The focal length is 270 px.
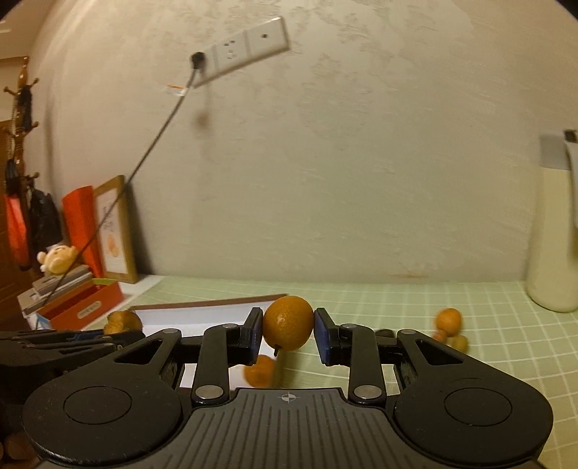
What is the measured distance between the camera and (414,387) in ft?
0.183

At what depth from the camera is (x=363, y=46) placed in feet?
1.208

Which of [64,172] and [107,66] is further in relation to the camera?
[64,172]

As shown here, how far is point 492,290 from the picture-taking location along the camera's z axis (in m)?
0.363

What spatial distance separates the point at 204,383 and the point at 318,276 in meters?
0.515

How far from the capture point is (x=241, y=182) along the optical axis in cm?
57.0

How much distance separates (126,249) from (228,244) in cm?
37.5

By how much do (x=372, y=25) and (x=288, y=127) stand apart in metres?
0.270

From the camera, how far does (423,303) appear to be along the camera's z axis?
15.38 inches

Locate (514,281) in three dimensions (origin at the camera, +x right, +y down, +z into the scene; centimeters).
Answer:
(43.8, 6.2, 38.2)

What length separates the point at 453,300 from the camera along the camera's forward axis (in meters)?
0.376

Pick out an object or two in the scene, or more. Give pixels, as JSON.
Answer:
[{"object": "cream jug", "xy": [553, 245]}]

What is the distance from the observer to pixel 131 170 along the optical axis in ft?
2.354

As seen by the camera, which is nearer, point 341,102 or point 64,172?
point 341,102

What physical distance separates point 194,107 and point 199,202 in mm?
238

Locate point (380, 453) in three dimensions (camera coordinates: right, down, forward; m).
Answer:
(0.017, 0.038, 0.037)

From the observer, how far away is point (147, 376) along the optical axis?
58mm
